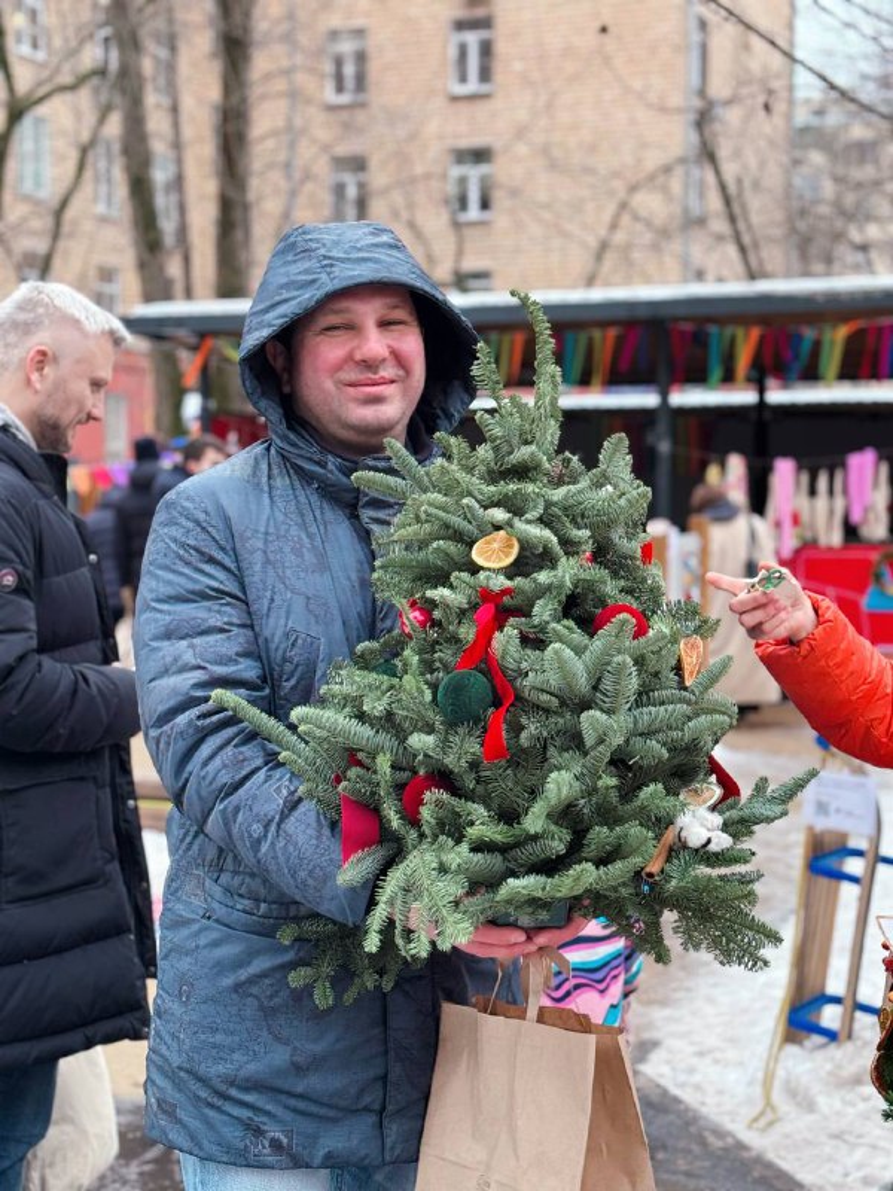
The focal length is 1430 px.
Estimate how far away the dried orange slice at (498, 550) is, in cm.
170.5
